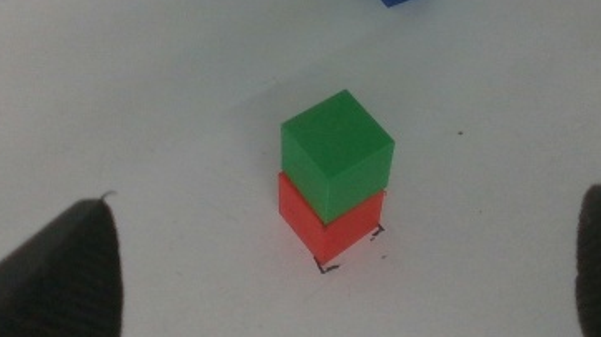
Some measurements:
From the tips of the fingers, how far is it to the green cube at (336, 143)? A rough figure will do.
13 inches

